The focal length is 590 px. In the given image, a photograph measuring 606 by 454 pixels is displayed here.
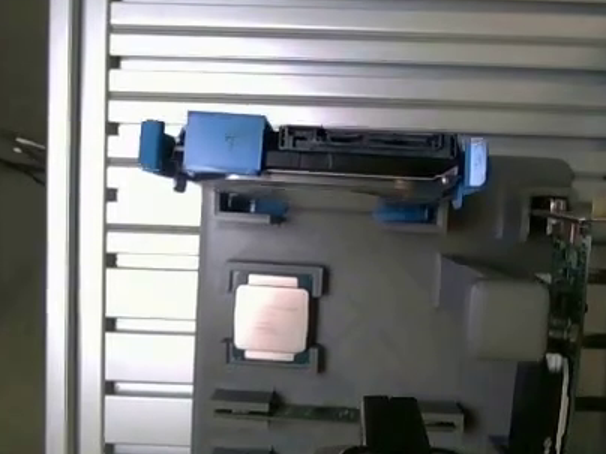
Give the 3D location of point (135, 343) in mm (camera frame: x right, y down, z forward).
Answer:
(-103, 73, 370)

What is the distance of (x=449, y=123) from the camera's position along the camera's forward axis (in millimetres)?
352

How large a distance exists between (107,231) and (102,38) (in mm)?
118

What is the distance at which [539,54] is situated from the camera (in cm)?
34.7

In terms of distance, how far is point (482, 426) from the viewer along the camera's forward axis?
0.34 metres

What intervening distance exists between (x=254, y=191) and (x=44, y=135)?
1.12 metres

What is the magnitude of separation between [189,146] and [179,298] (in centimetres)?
18.5

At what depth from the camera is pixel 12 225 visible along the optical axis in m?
1.27

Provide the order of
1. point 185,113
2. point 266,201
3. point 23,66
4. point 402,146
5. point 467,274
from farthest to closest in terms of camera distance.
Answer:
1. point 23,66
2. point 185,113
3. point 266,201
4. point 467,274
5. point 402,146

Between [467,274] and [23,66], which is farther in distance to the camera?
[23,66]

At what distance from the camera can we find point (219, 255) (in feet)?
1.17

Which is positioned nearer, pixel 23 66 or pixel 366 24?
pixel 366 24

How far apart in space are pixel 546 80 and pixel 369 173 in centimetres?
20.4

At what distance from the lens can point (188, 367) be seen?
0.37 meters

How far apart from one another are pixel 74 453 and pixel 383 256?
0.23 meters

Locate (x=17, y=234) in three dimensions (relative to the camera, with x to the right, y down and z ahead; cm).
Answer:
(-59.6, 1.7, 127.3)

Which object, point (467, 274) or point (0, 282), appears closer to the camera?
point (467, 274)

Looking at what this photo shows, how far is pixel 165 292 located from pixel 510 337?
0.23m

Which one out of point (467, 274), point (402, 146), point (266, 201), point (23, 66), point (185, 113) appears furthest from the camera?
point (23, 66)

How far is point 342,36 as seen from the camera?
1.177ft

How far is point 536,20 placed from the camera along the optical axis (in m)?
0.35

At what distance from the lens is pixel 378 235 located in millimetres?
347

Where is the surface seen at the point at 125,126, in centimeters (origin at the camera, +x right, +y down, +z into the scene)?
(-10.9, -6.2, 37.3)
